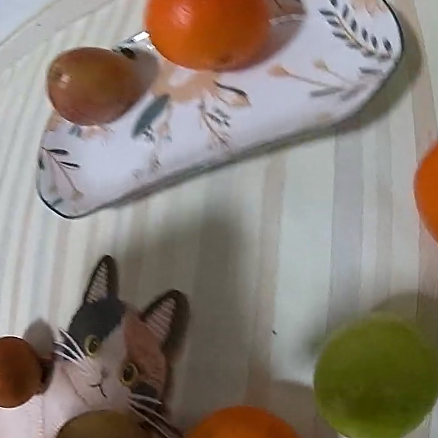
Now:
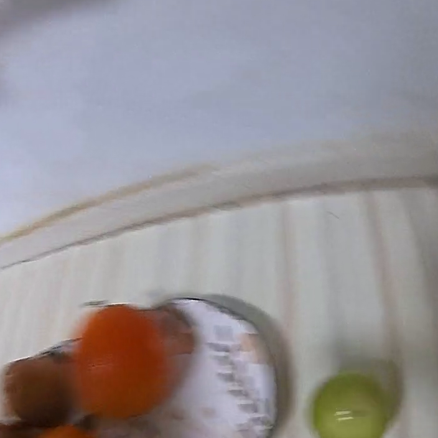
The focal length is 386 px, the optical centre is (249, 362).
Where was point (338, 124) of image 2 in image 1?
out of view
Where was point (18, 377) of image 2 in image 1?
[77, 60]
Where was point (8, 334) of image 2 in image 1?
hidden
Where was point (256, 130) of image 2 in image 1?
out of view
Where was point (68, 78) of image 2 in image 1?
out of view
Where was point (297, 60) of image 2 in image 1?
out of view
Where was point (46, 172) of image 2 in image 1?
out of view
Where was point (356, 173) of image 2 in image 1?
out of view
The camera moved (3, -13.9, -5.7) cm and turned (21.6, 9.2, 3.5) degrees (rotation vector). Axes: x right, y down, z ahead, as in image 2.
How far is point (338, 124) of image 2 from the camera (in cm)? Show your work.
Match in image 1: out of view, so can't triangulate
Estimated depth ~ 28.0 cm
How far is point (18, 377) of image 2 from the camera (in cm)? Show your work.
Match in image 1: (77, 60)
Lens distortion: too large to triangulate
Estimated depth ~ 27.6 cm
